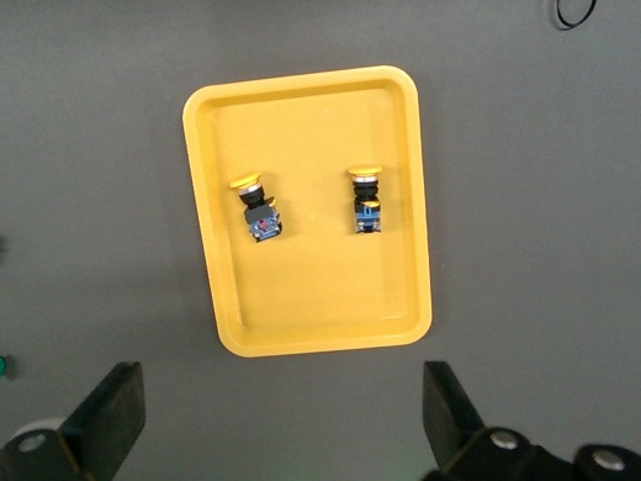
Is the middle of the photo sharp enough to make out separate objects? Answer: Yes, reasonably sharp
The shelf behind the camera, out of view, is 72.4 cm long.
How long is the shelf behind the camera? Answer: 72.4 cm
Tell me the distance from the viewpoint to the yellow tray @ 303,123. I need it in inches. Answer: roughly 22.2 inches
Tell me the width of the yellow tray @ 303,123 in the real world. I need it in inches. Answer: roughly 10.5 inches
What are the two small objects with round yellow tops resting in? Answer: They are lying in a yellow tray.
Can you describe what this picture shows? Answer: A view from above shows a yellow tray on a grey surface holding two small blue and black parts with yellow round tops, with dark gripper fingers at the bottom edge.
